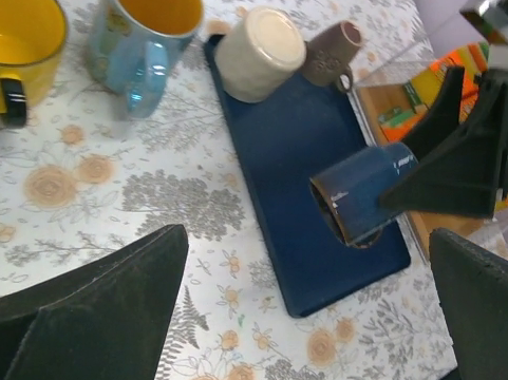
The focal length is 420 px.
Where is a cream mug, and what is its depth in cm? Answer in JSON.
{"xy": [259, 54], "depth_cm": 45.1}
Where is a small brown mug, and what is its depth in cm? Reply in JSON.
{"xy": [333, 52], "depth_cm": 55.9}
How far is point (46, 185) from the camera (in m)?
0.363
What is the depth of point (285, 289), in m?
0.464
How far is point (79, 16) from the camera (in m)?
0.430
